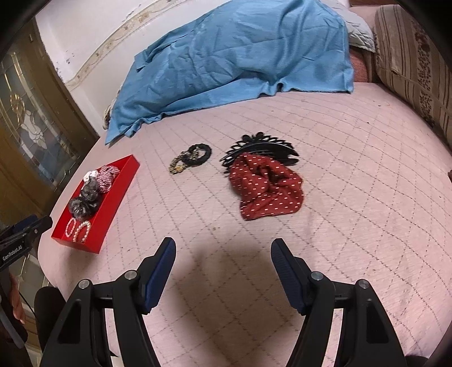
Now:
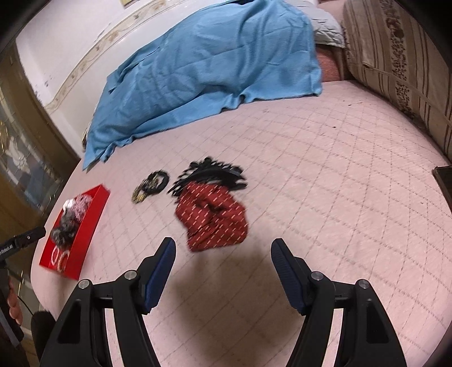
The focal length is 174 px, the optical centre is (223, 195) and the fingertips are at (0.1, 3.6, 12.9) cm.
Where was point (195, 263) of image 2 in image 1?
[250, 231]
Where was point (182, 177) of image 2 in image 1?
[234, 147]
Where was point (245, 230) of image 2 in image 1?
[301, 200]
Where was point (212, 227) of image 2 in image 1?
[271, 194]
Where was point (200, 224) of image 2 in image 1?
[259, 191]
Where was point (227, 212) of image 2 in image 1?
[287, 181]
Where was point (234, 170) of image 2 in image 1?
[288, 146]
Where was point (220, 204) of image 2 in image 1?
[281, 173]
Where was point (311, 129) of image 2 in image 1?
[348, 121]
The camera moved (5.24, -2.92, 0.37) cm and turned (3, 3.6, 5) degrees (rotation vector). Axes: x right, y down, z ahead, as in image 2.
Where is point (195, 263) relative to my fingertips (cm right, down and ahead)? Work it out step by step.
In image 1: (250, 231)
Lens distortion: small
With the camera's turn undone = (250, 231) rotated by (-3, -3.6, -5) degrees = (243, 238)
Shift in x = 243 - 195 = 48 px
Pixels from centre = 243 - 223 = 20 px
Depth = (focal length · move right - pixels from centre · move ahead) / shift = (174 · 5.24 - 20 · 0.37) / 48 = (911.76 - 7.4) / 48 = 904.36 / 48 = 18.8 cm
Right of the camera ≈ -3.2 cm
Down from the camera ≈ 7.9 cm
From the fingertips = (right, down, depth) - fingertips = (-3.2, 7.9, 18.8) - (0.1, 3.6, 12.9) = (-3.3, 4.3, 5.9) cm
If I closed now, would that point be between the fingertips? no
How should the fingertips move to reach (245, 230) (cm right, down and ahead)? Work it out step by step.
In image 1: (301, 200)
Lens distortion: too large to triangulate
Depth by eye ≈ 18.0 cm
Right of the camera = (x - centre x) · depth / focal length = (245 - 223) · 18.0 / 174 = 2.3 cm
Down from the camera = (y - centre y) · depth / focal length = (230 - 195) · 18.0 / 174 = 3.6 cm
From the fingertips = (right, down, depth) - fingertips = (2.3, 3.6, 18.0) - (0.1, 3.6, 12.9) = (2.2, 0.0, 5.1) cm
If I closed now, would that point be between the fingertips? no
